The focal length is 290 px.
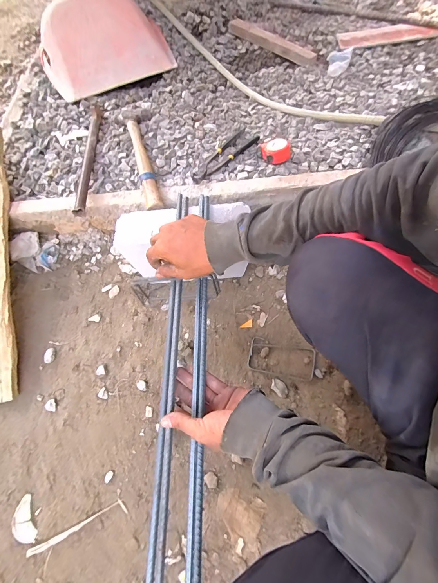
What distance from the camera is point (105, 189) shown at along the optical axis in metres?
0.755

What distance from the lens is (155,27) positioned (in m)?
1.056

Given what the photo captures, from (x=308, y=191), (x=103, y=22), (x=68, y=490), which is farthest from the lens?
(x=103, y=22)

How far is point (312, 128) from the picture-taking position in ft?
2.558

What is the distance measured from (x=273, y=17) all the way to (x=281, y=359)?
1.361 meters

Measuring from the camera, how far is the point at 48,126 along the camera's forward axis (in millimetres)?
907

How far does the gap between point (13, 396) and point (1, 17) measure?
79.45 inches

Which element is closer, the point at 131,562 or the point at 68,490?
the point at 131,562

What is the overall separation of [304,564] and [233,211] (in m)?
0.496

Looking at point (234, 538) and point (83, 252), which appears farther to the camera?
point (83, 252)

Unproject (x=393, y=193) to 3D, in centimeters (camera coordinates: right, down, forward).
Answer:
(18.6, -10.4, 29.3)

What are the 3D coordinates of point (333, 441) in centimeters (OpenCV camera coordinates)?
(13.1, 16.9, 33.2)

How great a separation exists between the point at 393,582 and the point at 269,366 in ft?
1.347

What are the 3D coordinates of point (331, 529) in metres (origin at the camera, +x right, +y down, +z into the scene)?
(0.110, 0.229, 0.290)

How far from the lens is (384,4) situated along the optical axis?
1.027 metres

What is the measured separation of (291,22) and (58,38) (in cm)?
87.3

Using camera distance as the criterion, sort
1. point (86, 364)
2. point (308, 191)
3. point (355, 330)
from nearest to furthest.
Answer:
point (355, 330)
point (308, 191)
point (86, 364)

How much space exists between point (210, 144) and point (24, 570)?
974 millimetres

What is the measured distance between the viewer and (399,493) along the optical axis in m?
0.277

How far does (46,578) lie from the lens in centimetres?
56.9

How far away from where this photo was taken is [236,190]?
70.1cm

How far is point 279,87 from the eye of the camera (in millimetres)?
937
